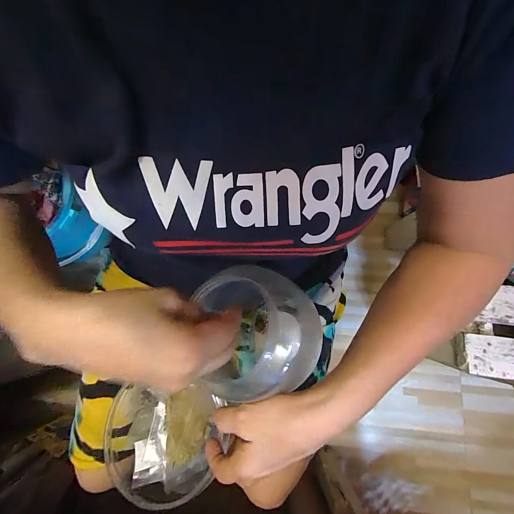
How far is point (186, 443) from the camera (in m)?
0.291
